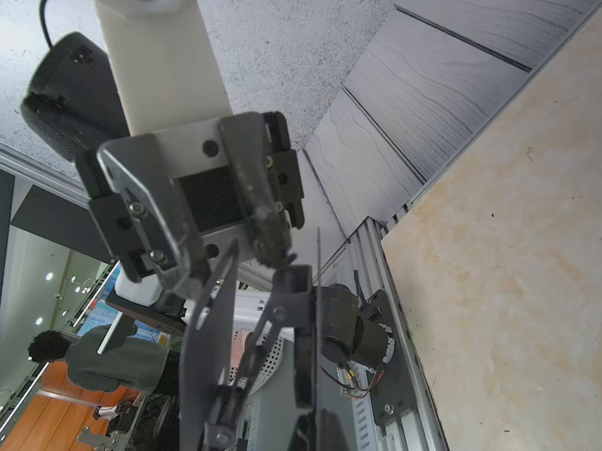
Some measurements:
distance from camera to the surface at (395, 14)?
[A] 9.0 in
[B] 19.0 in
[B] 19.0 in
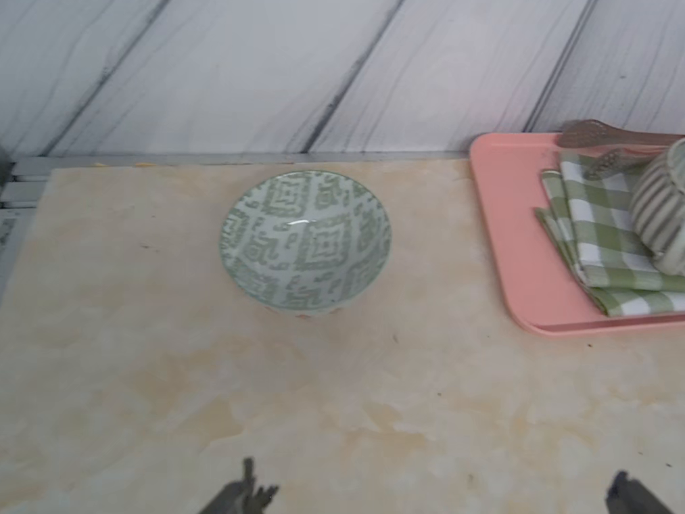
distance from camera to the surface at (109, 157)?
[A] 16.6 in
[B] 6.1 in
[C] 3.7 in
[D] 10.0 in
[A] 16.6 in
